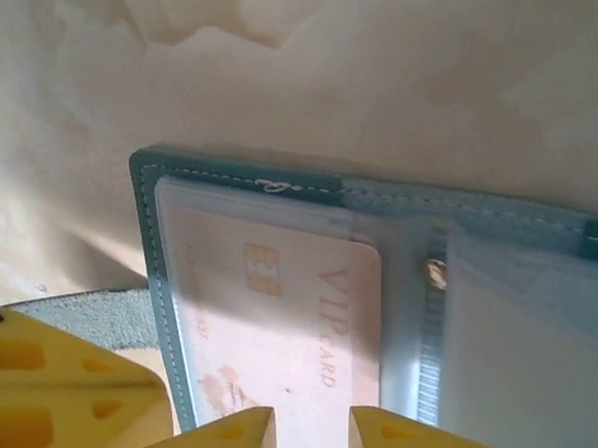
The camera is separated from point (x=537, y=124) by 7.8 cm.
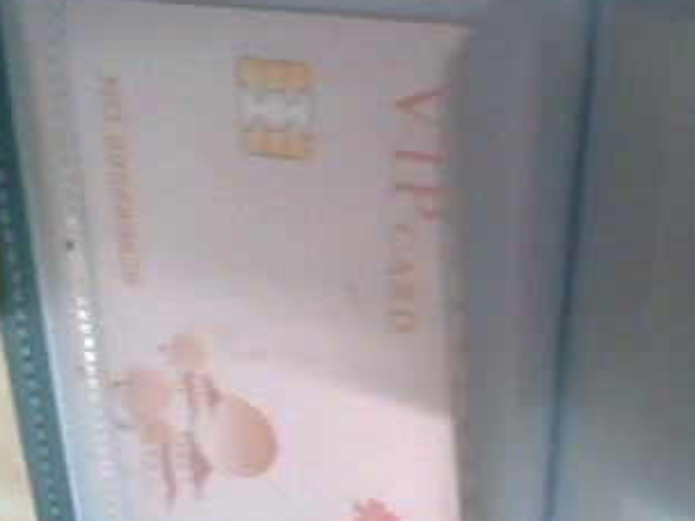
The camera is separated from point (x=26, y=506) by 15.9 cm.
